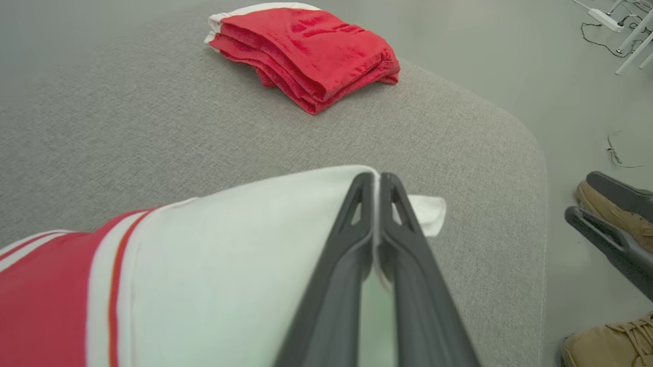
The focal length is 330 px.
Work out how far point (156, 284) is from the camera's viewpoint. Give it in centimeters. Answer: 19.0 cm
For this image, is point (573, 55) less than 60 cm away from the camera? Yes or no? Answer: no
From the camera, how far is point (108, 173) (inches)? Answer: 9.2 in
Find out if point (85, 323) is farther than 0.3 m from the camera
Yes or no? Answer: no
